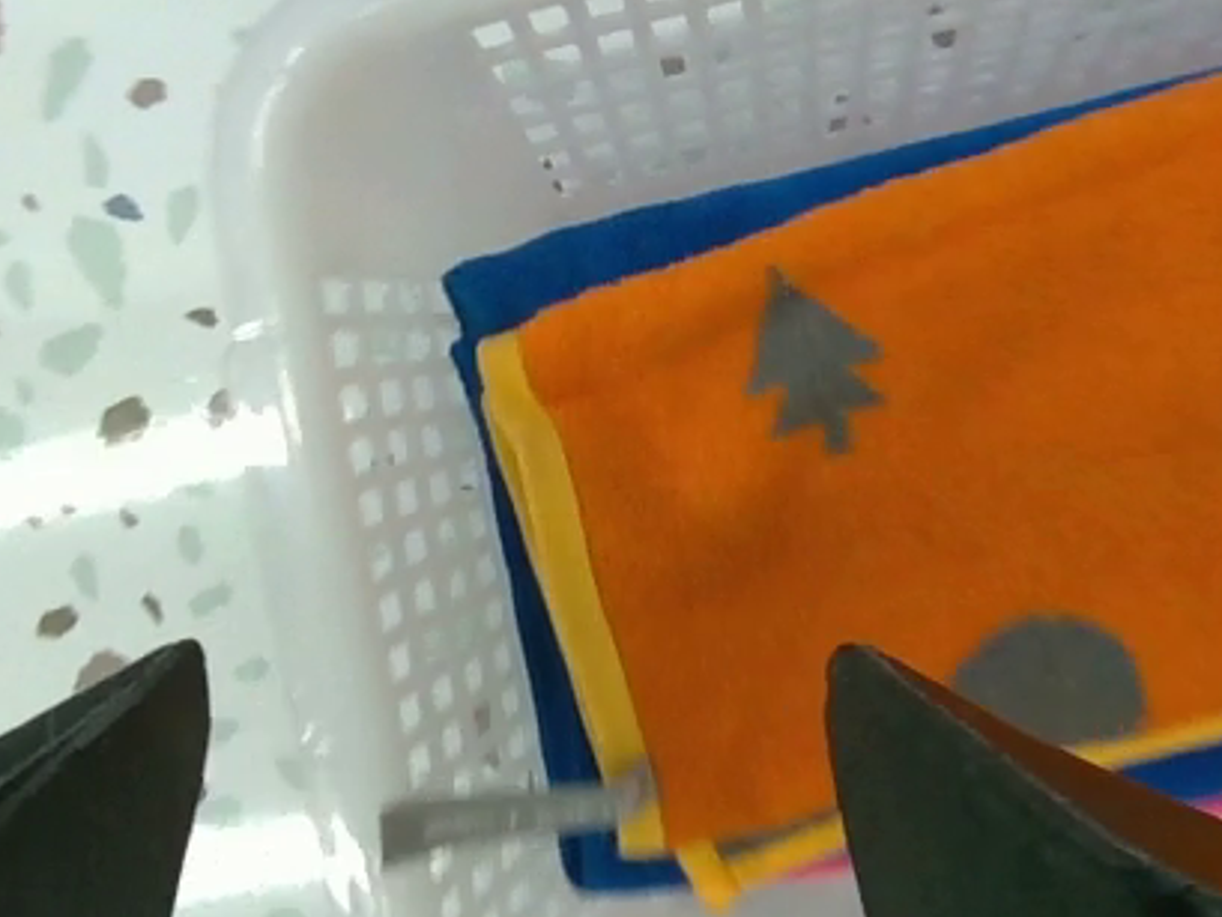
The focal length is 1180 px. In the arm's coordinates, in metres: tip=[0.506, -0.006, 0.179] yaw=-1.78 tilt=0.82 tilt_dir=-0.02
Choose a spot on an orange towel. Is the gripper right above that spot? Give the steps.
Orange towel: at (1071, 422)
Where the gripper would land: (607, 585)
Offset right in the image ~ 0.093 m
Offset up in the image ~ 0.033 m
Image right, in the arm's axes = (cos(yaw), sin(yaw)) = (cos(-1.78), sin(-1.78)) = (-0.208, -0.978)
Image up, in the arm's axes = (-sin(yaw), cos(yaw)) = (0.978, -0.208)
Move = offset right * image right + offset up * image up = 0.093 * (-0.208, -0.978) + 0.033 * (0.978, -0.208) = (0.013, -0.098) m
New position = tip + move = (0.506, -0.006) + (0.013, -0.098) = (0.519, -0.104) m
Distance to move = sqrt(0.013**2 + (-0.098)**2) = 0.099 m
Lined up (within 0.02 m)? 0.099 >= 0.02, so no
